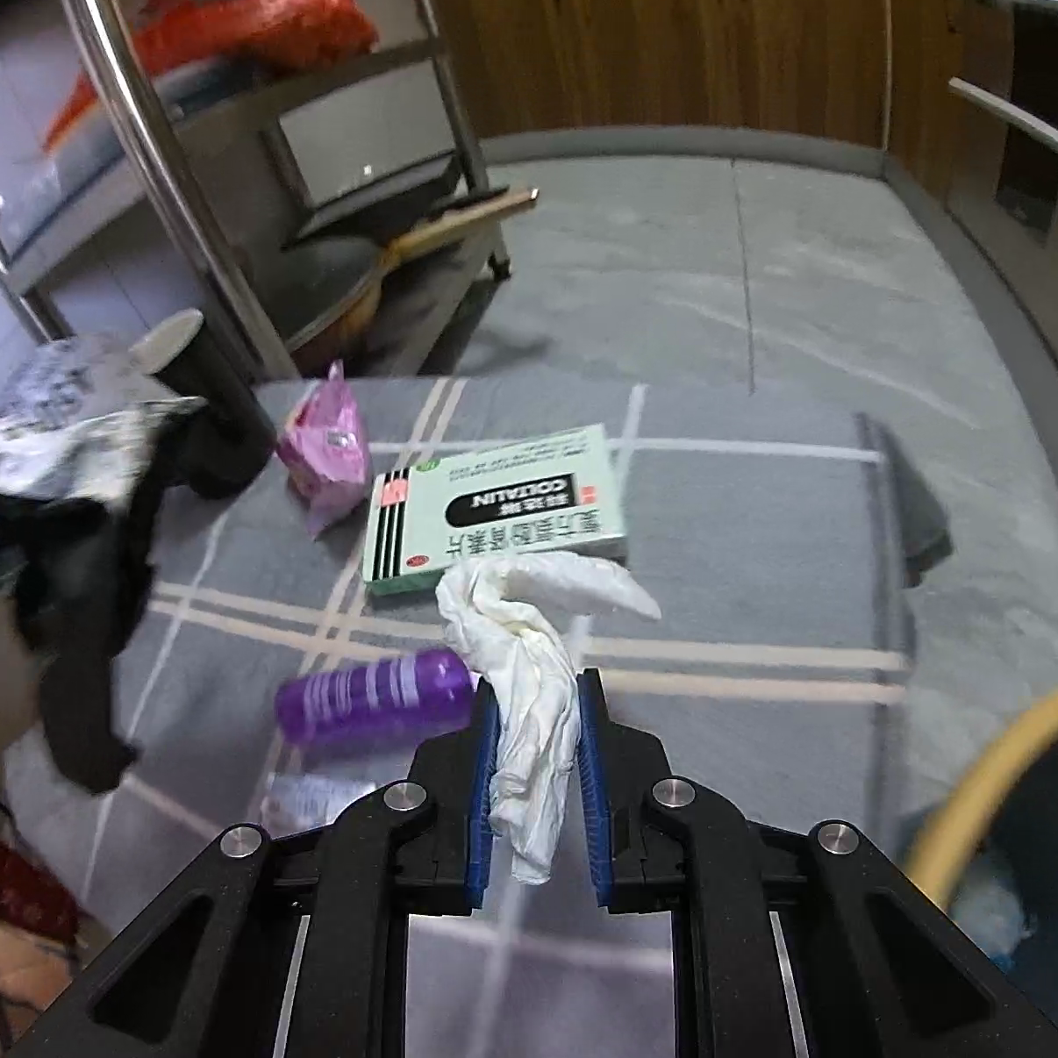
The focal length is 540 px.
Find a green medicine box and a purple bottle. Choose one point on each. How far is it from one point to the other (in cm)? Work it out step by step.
Green medicine box: pixel (496, 516), depth: about 25.1 cm
Purple bottle: pixel (378, 700), depth: about 20.0 cm
Difference in the image plane: about 8.7 cm
Depth difference = 25.1 - 20.0 = 5.1 cm
Total distance = sqrt(difference in the image plane^2 + depth difference^2) = sqrt(8.7^2 + 5.1^2) = 10.1 cm
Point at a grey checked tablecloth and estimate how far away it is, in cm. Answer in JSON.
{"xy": [759, 542], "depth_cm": 23.6}
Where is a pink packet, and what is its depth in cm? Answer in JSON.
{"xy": [325, 450], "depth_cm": 27.7}
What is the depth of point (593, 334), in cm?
71.7
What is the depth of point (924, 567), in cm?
31.8
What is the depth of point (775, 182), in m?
0.986
